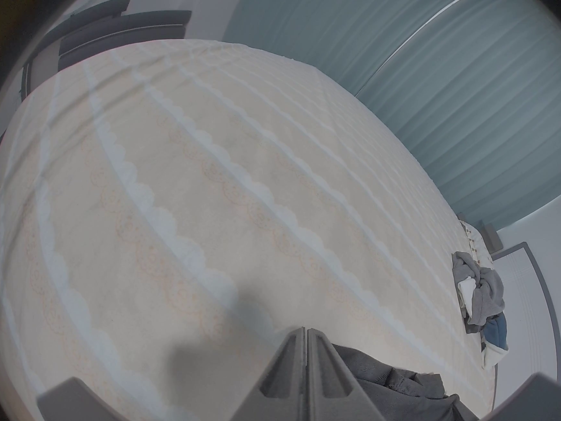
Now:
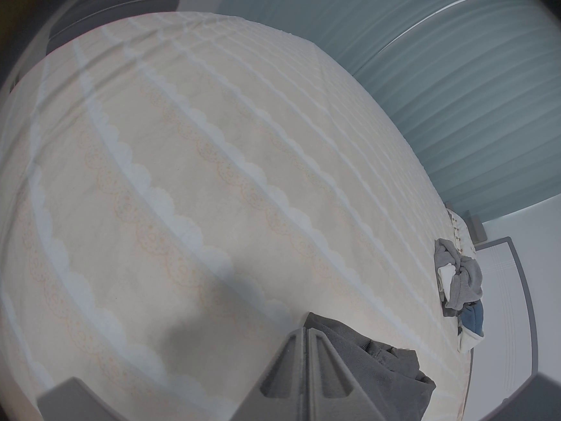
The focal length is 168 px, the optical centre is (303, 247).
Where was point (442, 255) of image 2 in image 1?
[460, 269]
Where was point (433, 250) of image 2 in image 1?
[451, 265]
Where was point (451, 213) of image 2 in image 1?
[464, 224]
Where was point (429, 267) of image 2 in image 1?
[449, 283]
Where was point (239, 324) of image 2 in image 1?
[243, 355]
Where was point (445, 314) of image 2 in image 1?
[468, 330]
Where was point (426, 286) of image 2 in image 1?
[446, 304]
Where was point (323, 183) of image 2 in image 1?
[334, 201]
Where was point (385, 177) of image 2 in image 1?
[396, 193]
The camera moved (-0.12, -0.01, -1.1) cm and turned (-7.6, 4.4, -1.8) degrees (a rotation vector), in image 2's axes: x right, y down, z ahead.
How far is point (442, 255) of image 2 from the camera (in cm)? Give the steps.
Same point in image 1: (460, 269)
Lens distortion: too large to triangulate
Depth by eye ≈ 40.5 cm
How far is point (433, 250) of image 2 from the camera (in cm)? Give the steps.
Same point in image 1: (451, 265)
Lens distortion: too large to triangulate
Depth by eye ≈ 42.0 cm
